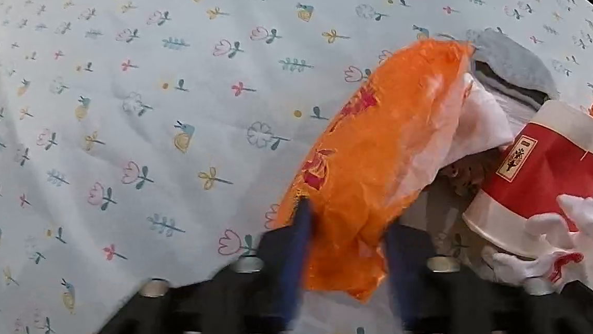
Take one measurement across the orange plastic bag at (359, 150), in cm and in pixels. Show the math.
Real size ~ 4.6 cm
Endpoints: (323, 132), (425, 184)
Size in pixels = sqrt((425 - 323)**2 + (184 - 132)**2) = 114 px
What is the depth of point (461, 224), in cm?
17.8
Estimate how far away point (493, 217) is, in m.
0.151
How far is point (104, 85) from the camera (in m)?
0.190
